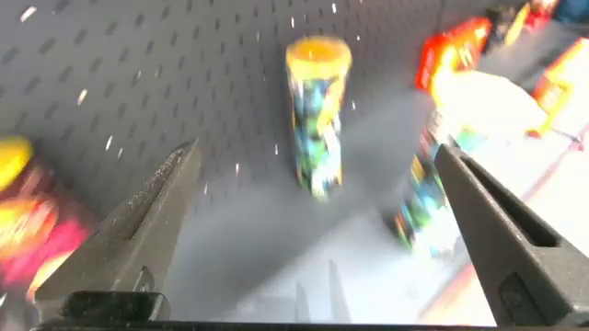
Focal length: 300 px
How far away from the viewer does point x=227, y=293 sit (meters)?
Somewhere near 0.347 m.

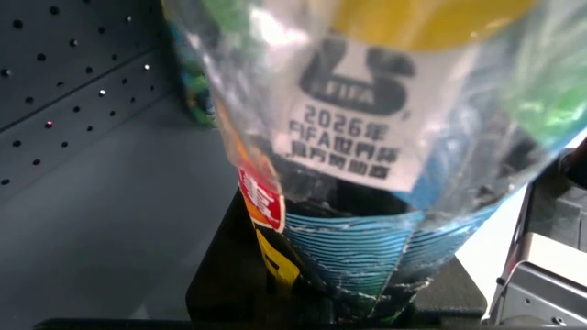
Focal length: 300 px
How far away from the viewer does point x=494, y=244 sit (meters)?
Somewhere near 0.454 m.

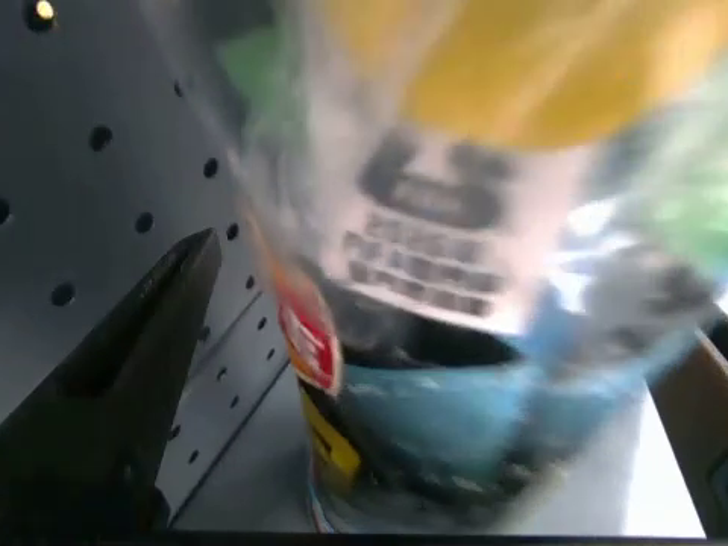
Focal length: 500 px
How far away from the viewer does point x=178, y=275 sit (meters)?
Somewhere near 0.105 m.

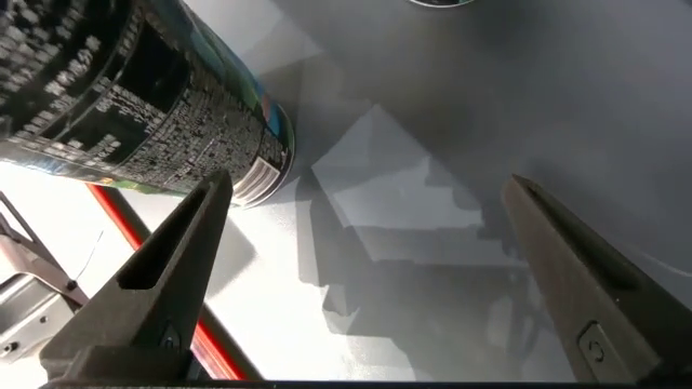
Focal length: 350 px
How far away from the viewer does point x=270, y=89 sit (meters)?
Somewhere near 0.216 m.

